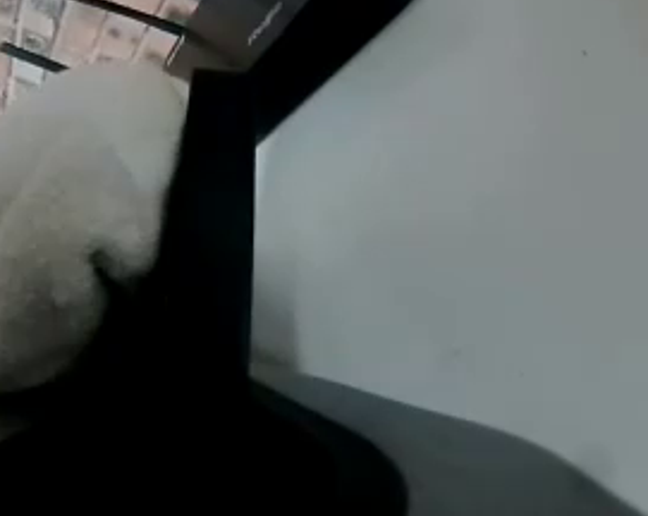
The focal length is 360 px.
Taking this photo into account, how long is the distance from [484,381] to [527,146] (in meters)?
0.075

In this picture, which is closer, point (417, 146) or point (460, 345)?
point (460, 345)

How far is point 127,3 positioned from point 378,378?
19.54 inches

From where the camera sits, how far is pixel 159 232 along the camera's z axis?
0.093 meters

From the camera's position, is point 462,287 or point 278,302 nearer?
point 462,287

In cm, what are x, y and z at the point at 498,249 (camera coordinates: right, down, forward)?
(5.7, -0.1, 12.3)

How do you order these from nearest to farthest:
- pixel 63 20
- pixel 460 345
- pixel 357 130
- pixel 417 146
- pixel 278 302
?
pixel 460 345 → pixel 417 146 → pixel 357 130 → pixel 278 302 → pixel 63 20

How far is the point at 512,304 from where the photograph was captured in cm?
11.8

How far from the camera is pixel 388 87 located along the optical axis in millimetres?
165

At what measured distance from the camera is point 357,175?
173 millimetres

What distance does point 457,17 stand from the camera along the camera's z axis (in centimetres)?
14.0

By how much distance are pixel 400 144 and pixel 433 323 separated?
75 millimetres

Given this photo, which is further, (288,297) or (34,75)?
(34,75)

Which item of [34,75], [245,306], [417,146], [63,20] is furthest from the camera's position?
[34,75]

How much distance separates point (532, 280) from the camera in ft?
0.376

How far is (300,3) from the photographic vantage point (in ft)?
0.489

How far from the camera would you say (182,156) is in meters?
0.097

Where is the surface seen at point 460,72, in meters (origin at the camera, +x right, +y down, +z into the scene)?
(0.059, -0.071, 0.139)

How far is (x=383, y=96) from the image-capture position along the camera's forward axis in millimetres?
167

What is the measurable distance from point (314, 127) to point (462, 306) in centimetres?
12.5

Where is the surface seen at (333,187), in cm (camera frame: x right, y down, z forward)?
(0.5, -3.5, 18.3)

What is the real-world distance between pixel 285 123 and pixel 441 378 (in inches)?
6.58
